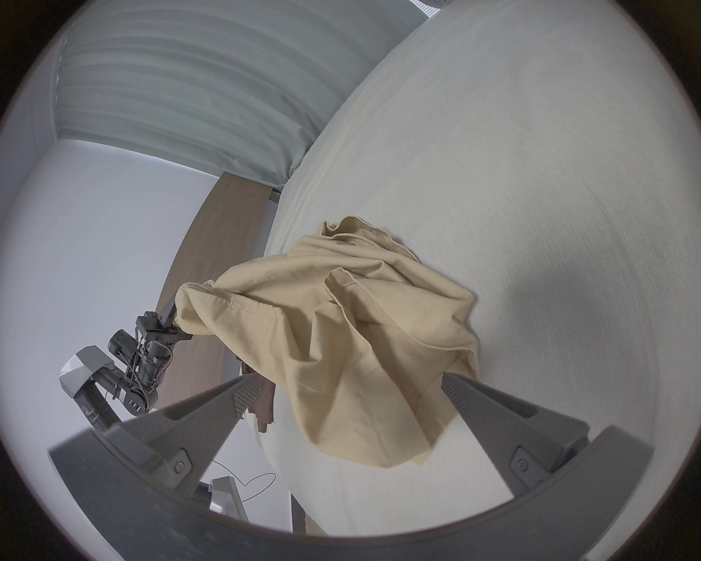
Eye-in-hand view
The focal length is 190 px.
How far into the scene is pixel x=366, y=242, counting from the camera, in centimeters? Leave out the unit.
=> 17.6
How far from the camera would you say pixel x=249, y=233 is, in centimeters? Leave out the unit.
=> 108.0
What's the depth to pixel x=374, y=147, in centimeters? Leave out the unit.
=> 28.7
Find the depth of pixel x=403, y=156. Give it in centimeters. Leave out the unit.
=> 21.1
What's the depth of pixel x=265, y=226 in this frame, in centimeters? Leave out the unit.
=> 116.3
